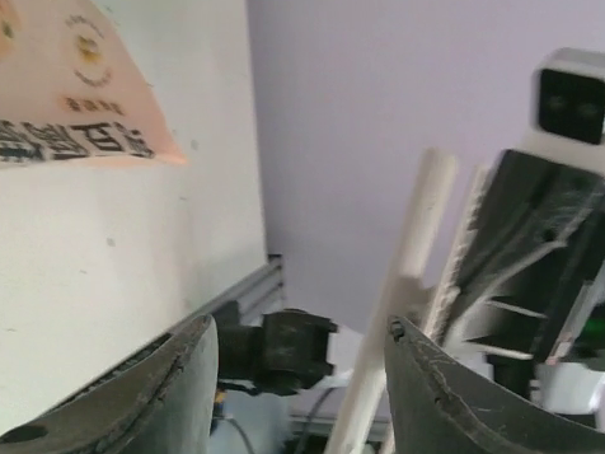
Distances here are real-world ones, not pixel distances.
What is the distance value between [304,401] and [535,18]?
2.295ft

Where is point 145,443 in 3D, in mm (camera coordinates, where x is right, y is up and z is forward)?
(-23, -31, 77)

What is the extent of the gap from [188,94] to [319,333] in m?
0.305

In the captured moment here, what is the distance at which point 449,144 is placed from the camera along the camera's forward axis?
0.824 m

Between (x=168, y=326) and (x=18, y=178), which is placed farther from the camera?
(x=168, y=326)

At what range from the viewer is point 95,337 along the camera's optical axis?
45.3cm

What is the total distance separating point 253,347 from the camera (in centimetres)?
58.3

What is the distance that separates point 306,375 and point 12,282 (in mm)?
298

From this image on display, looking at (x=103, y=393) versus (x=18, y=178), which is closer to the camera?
(x=103, y=393)

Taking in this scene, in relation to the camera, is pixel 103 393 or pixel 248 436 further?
pixel 248 436

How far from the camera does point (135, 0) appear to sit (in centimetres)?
52.6

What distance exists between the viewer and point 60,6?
288 millimetres

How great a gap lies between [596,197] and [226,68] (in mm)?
561

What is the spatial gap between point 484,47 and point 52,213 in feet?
2.076

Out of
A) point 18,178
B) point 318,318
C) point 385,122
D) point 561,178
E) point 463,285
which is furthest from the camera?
point 385,122

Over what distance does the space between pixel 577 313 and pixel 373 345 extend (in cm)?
12.8

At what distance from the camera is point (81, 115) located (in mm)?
282

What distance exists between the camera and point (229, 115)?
735 millimetres

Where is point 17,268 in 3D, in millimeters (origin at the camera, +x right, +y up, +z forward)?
(-197, -29, 374)

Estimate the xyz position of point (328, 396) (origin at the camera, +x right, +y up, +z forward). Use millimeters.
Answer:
(45, -290, 922)

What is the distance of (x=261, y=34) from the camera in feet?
2.861

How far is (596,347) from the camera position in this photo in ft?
1.174

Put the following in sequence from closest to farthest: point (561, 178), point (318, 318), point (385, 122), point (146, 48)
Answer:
point (561, 178) < point (146, 48) < point (318, 318) < point (385, 122)
